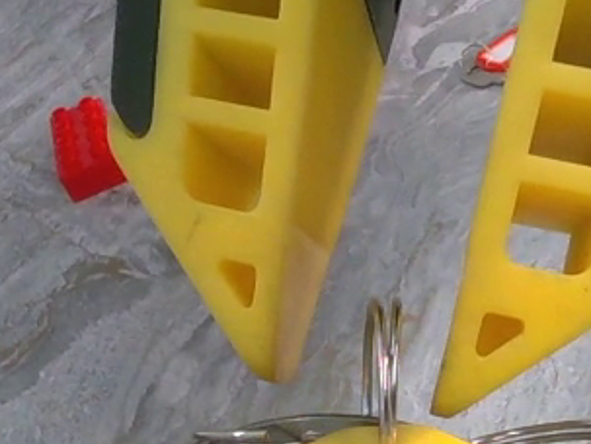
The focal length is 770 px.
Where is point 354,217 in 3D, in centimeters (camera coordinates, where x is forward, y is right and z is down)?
(35.8, 2.8, -0.2)

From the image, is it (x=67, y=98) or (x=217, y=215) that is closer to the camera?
(x=217, y=215)

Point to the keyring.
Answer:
[383, 347]

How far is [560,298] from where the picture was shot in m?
0.087

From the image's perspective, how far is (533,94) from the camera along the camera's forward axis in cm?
8.3

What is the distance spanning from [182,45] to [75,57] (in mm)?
476

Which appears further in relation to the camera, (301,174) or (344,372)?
(344,372)

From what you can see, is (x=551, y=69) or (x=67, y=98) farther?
(x=67, y=98)

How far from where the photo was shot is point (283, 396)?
30.1 cm

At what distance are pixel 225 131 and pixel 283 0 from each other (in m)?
0.018

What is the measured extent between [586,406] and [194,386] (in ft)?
0.498

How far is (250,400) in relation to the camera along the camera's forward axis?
304 mm

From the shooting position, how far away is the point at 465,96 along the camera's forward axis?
15.70 inches

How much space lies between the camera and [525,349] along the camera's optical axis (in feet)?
0.294

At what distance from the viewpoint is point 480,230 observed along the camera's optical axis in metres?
0.088

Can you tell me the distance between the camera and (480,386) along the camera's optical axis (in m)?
0.092

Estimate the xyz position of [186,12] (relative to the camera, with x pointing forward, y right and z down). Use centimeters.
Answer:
(9.4, -1.3, -2.6)

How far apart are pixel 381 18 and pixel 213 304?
6.1 centimetres
